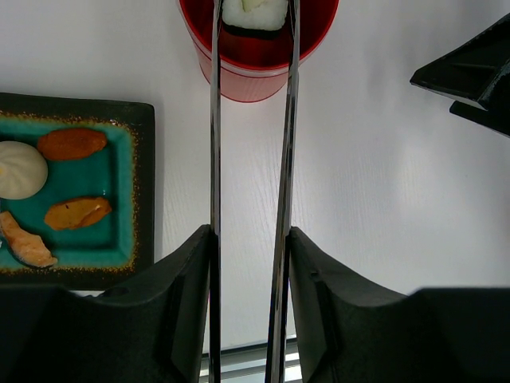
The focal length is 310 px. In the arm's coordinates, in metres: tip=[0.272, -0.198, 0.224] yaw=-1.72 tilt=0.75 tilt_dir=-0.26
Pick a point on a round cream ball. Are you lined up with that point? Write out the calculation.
Round cream ball: at (20, 169)
Going straight down, the gripper lands at: (234, 188)
Error right in the image ≈ -0.210 m
Error up in the image ≈ 0.021 m
Image right, in the arm's axes = (cos(yaw), sin(yaw)) = (cos(-1.72), sin(-1.72)) = (-0.149, -0.989)
Image up, in the arm's axes = (-sin(yaw), cos(yaw)) = (0.989, -0.149)
Move = error right · image right + error up · image up = -0.210 · (-0.149, -0.989) + 0.021 · (0.989, -0.149) = (0.052, 0.205) m
Target = tip + move = (0.272, -0.198) + (0.052, 0.205) = (0.324, 0.007) m
Distance to move = √(0.052² + 0.205²) = 0.211 m
Lined up (within 0.02 m)? 0.211 ≥ 0.02, so no
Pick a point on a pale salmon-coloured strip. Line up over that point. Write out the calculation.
Pale salmon-coloured strip: at (25, 243)
Going straight down, the gripper lands at: (234, 188)
Error right in the image ≈ -0.224 m
Error up in the image ≈ -0.059 m
Image right, in the arm's axes = (cos(yaw), sin(yaw)) = (cos(-1.72), sin(-1.72)) = (-0.149, -0.989)
Image up, in the arm's axes = (-sin(yaw), cos(yaw)) = (0.989, -0.149)
Move = error right · image right + error up · image up = -0.224 · (-0.149, -0.989) + (-0.059) · (0.989, -0.149) = (-0.025, 0.230) m
Target = tip + move = (0.272, -0.198) + (-0.025, 0.230) = (0.247, 0.032) m
Distance to move = √((-0.025)² + 0.230²) = 0.231 m
Already lined up (within 0.02 m)? 0.231 ≥ 0.02, so no
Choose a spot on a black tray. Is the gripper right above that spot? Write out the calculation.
Black tray: at (147, 191)
Going straight down, the gripper lands at: (234, 188)
Error right in the image ≈ -0.095 m
Error up in the image ≈ -0.002 m
Image right, in the arm's axes = (cos(yaw), sin(yaw)) = (cos(-1.72), sin(-1.72)) = (-0.149, -0.989)
Image up, in the arm's axes = (-sin(yaw), cos(yaw)) = (0.989, -0.149)
Move = error right · image right + error up · image up = -0.095 · (-0.149, -0.989) + (-0.002) · (0.989, -0.149) = (0.012, 0.094) m
Target = tip + move = (0.272, -0.198) + (0.012, 0.094) = (0.284, -0.104) m
Distance to move = √(0.012² + 0.094²) = 0.095 m
Lined up (within 0.02 m)? 0.095 ≥ 0.02, so no
